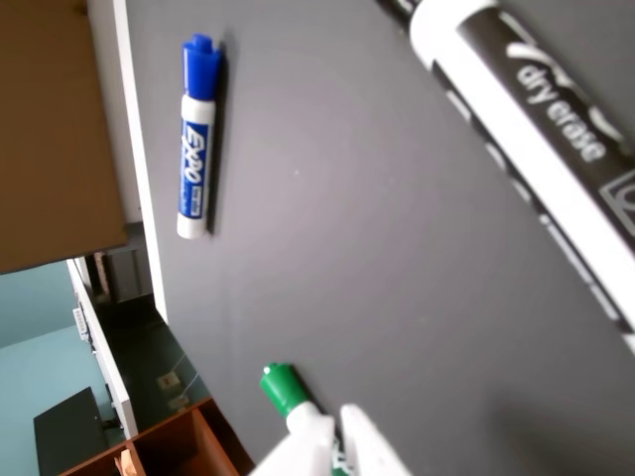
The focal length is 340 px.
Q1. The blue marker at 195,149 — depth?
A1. 19.5 centimeters

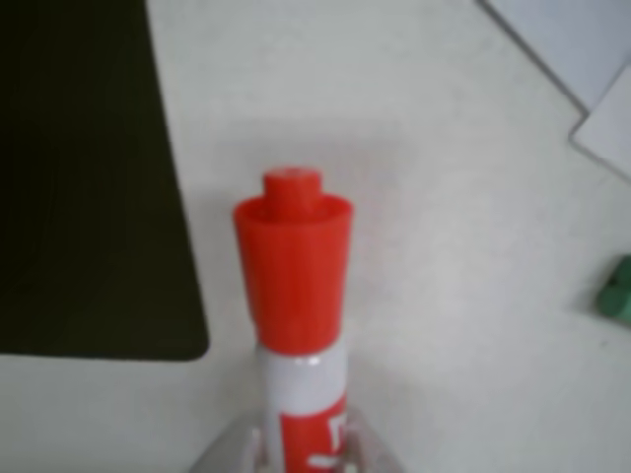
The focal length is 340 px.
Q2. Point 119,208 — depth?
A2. 9.9 centimeters

